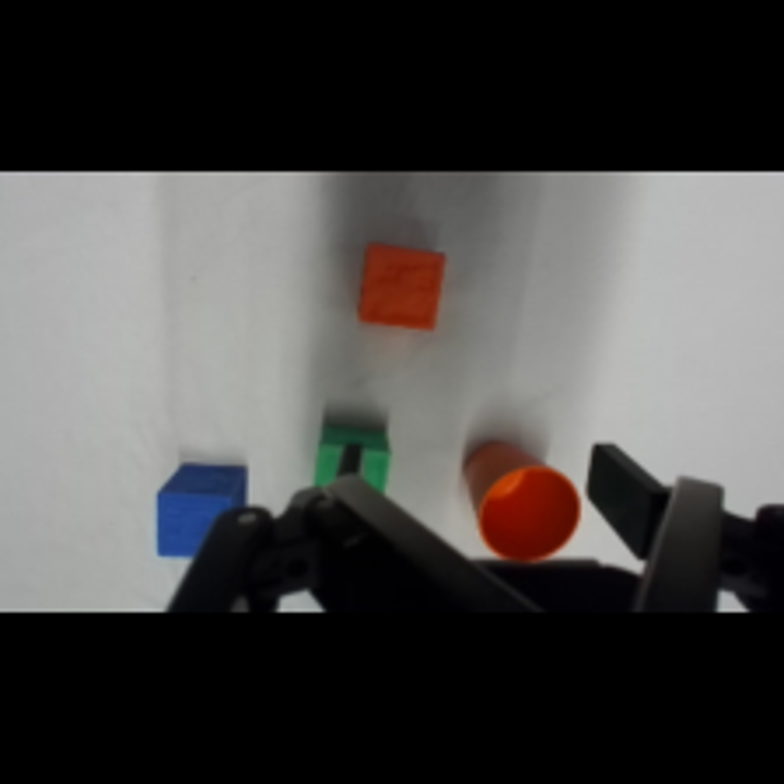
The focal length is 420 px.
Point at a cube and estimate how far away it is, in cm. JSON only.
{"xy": [400, 288], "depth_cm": 29.7}
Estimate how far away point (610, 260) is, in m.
0.358
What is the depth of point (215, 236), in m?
0.324
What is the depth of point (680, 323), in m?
0.378
